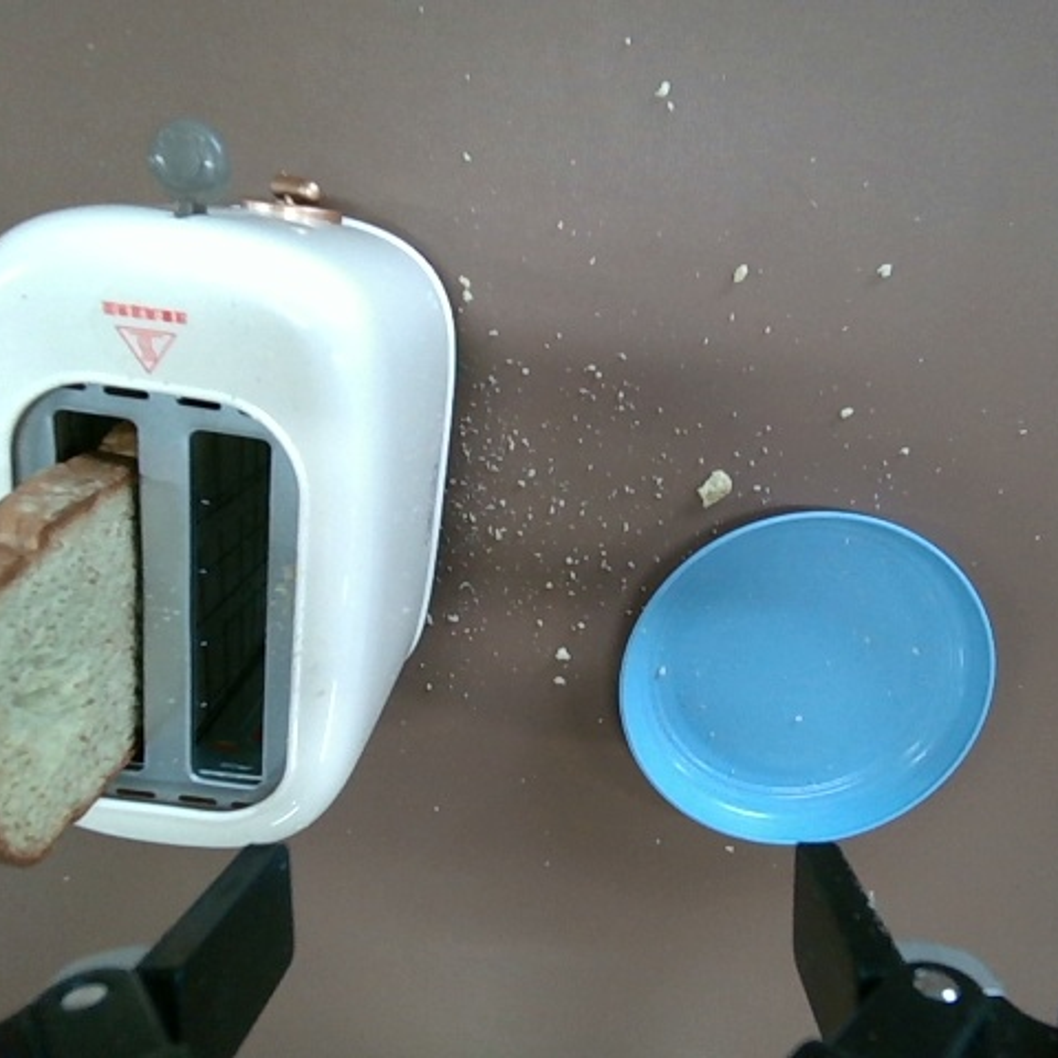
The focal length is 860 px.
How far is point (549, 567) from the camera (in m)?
0.45
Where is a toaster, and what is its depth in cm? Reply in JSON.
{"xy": [351, 439], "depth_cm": 26.5}
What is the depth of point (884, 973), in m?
0.11
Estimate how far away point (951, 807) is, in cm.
50.4
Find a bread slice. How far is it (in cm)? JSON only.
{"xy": [20, 664], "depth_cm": 22.8}
